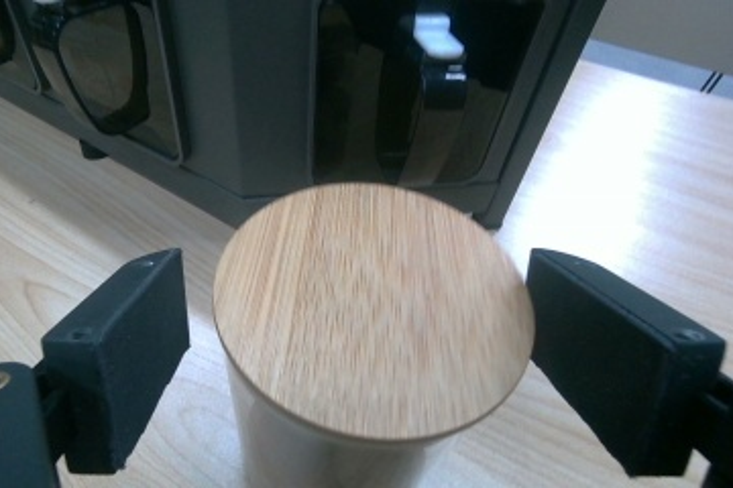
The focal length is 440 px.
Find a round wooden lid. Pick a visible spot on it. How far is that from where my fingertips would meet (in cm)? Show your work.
Where the fingertips would meet: pixel (352, 269), depth ≈ 11.2 cm
Round wooden lid: pixel (373, 310), depth ≈ 9.0 cm
Forward = object depth - fingertip depth = 9.0 - 11.2 = -2.2 cm
Right of the fingertips ≈ 0.3 cm
Down from the fingertips ≈ 0.7 cm
Straight-line distance = sqrt(forward^2 + right^2 + down^2) = sqrt((-2.2)^2 + 0.3^2 + 0.7^2) = 2.3 cm
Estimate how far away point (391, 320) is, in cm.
8.8
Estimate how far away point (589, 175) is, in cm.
29.9
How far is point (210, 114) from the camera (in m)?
0.185
